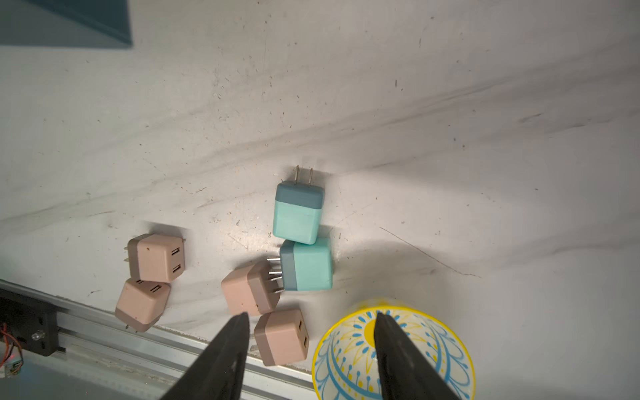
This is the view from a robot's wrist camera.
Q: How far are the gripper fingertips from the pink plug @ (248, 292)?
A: 13.5 cm
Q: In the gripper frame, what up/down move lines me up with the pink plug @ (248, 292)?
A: down by 8.0 cm
